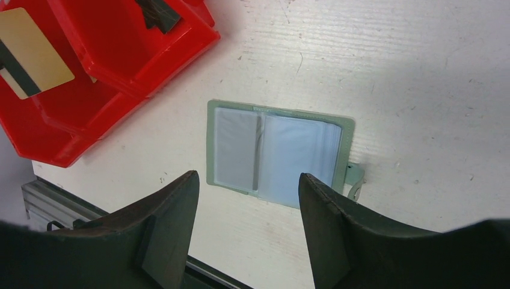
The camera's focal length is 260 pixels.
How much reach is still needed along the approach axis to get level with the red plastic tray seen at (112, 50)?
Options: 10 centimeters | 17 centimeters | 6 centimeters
17 centimeters
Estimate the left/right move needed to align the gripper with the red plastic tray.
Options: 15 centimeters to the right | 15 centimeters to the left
15 centimeters to the left
